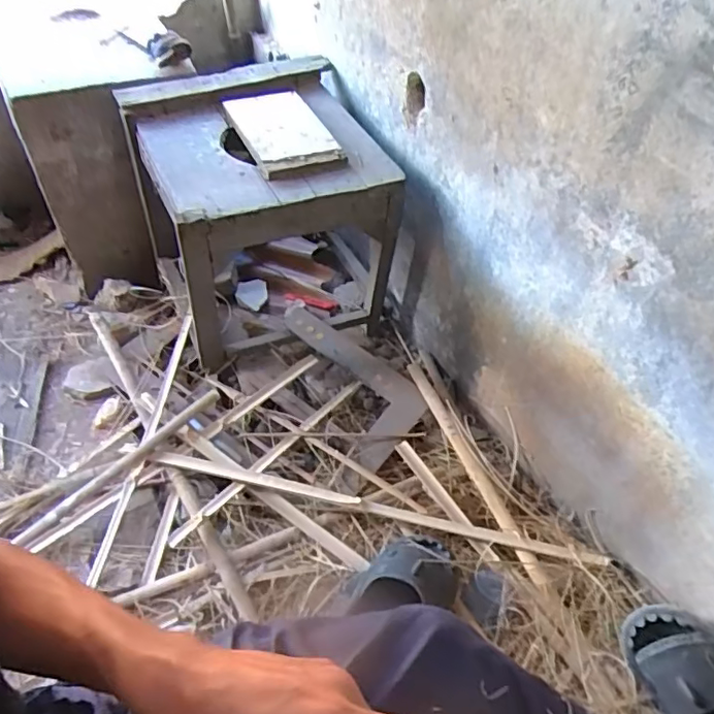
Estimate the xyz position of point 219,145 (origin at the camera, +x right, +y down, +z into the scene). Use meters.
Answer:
(-0.257, -0.394, 1.085)

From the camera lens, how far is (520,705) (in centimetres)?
58.9

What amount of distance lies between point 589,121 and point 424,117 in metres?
0.379

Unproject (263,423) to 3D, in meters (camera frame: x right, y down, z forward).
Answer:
(-0.183, 0.131, 1.139)

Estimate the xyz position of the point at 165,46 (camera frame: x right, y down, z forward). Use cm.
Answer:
(-39.1, -63.3, 118.5)

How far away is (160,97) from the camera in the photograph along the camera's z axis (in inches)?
43.93

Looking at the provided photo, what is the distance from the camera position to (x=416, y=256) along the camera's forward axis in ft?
4.105

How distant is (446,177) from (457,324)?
11.97 inches

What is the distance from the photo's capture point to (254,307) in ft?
4.503

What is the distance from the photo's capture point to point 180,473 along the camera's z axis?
1.038 meters

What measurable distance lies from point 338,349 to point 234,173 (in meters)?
0.421

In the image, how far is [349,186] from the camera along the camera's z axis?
3.346ft

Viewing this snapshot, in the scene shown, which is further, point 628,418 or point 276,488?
point 276,488

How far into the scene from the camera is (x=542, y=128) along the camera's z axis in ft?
2.592

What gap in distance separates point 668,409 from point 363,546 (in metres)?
0.528

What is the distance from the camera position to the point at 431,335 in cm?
126.2

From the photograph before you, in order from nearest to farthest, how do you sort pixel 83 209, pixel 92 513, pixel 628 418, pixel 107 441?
pixel 628 418, pixel 92 513, pixel 107 441, pixel 83 209

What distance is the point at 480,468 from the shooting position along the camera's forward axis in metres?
1.074

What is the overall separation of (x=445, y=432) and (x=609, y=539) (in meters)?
0.335

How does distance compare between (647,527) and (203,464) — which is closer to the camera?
(647,527)

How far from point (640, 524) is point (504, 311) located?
1.320ft

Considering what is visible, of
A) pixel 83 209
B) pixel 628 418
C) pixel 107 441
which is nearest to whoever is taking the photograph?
pixel 628 418
